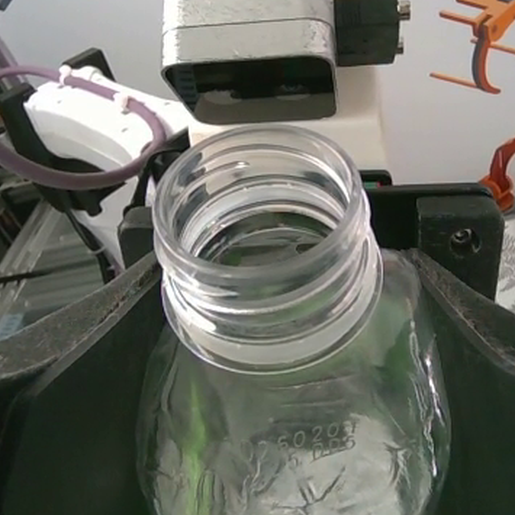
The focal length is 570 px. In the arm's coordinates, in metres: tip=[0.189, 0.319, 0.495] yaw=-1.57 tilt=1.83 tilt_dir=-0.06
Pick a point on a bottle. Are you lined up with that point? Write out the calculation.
Bottle: pixel (293, 415)
Where the gripper would land if it went straight down: below the image
Error right in the image ≈ 0.004 m
Error up in the image ≈ -0.053 m, after correcting for the viewing angle (in raw pixels, the point is above the landing spot)
Image right, in the arm's axes = (cos(yaw), sin(yaw)) = (cos(-1.57), sin(-1.57)) = (0.001, -1.000)
Image up, in the arm's axes = (-sin(yaw), cos(yaw)) = (1.000, 0.001)
Move = error right * image right + error up * image up = 0.004 * (0.001, -1.000) + (-0.053) * (1.000, 0.001) = (-0.053, -0.004) m
Goal = tip + move = (0.189, 0.319) + (-0.053, -0.004) = (0.136, 0.315) m
Distance to move = sqrt((-0.053)^2 + (-0.004)^2) = 0.053 m
Lined up (within 0.02 m)? 0.053 >= 0.02, so no
